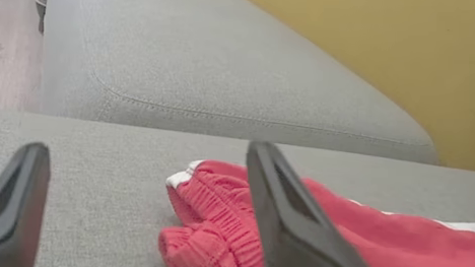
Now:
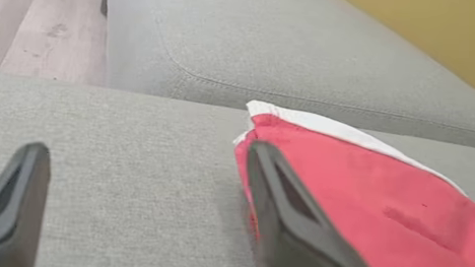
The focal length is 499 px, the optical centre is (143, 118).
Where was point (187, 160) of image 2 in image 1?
[94, 186]
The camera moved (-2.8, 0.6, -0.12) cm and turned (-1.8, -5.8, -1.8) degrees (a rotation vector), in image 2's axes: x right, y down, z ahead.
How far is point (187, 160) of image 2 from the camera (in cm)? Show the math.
Same point in image 1: (94, 186)
Lens distortion: small
Without the rotation = (94, 186) rotated by (1.8, 5.8, 1.8) degrees = (143, 169)
Shift in x = 143 − 187 = -44 px
Pixels from centre = 143 − 143 = 0 px
Depth = (focal length × move right − pixels from centre × move ahead) ÷ shift = (499 × (-2.8) − 0 × (-0.12)) ÷ (-44) = (-1397.2 − 0) ÷ (-44) = -1397.2 ÷ (-44) = 31.8 cm
